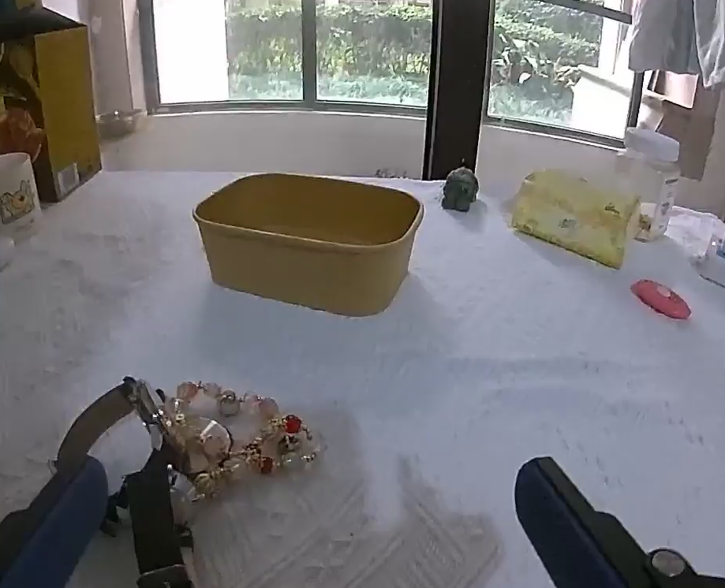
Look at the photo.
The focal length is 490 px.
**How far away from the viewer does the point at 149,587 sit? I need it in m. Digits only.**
0.118

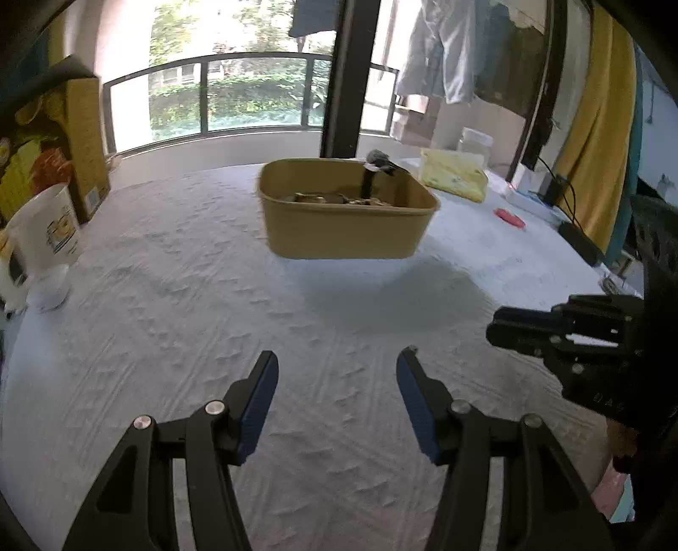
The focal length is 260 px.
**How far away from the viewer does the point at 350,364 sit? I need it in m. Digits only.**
0.157

